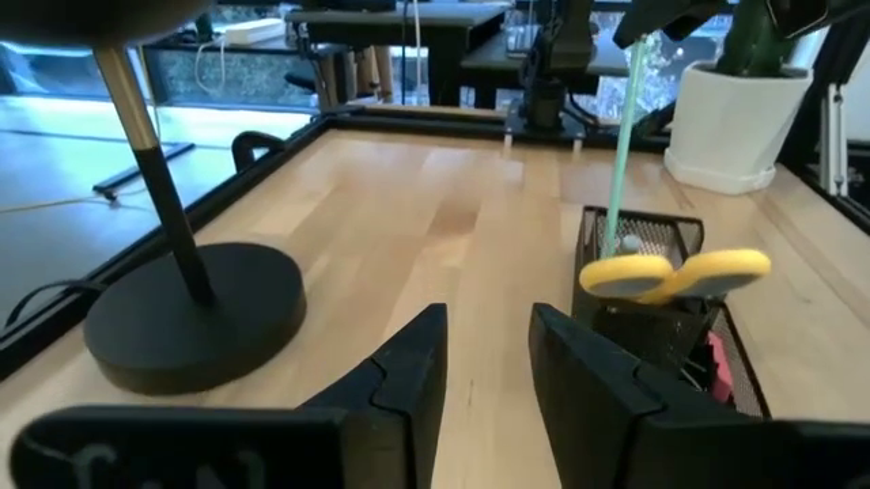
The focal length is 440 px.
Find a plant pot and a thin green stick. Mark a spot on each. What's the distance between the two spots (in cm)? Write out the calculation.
Plant pot: pixel (736, 110), depth ≈ 50.7 cm
Thin green stick: pixel (635, 74), depth ≈ 27.8 cm
Difference in the image plane ≈ 22.6 cm
Depth difference = 50.7 - 27.8 = 22.9 cm
Total distance = sqrt(difference in the image plane^2 + depth difference^2) = sqrt(22.6^2 + 22.9^2) = 32.2 cm
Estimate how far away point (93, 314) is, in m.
0.321
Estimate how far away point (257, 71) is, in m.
3.272
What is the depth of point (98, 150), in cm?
280.9
